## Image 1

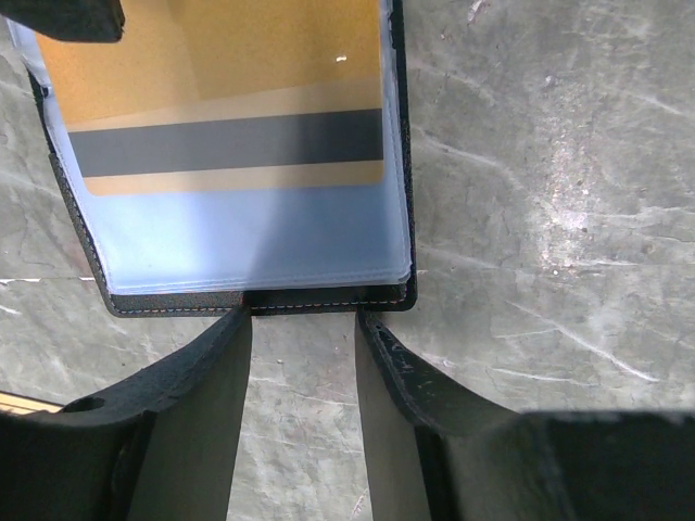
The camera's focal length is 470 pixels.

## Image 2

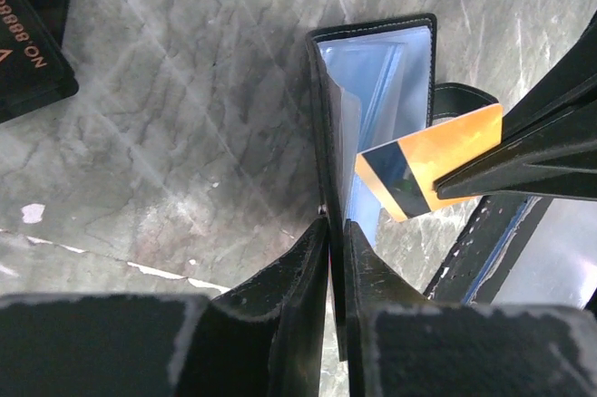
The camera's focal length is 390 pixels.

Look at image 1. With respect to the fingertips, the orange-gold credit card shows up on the left side of the frame.
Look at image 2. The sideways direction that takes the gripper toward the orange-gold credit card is right.
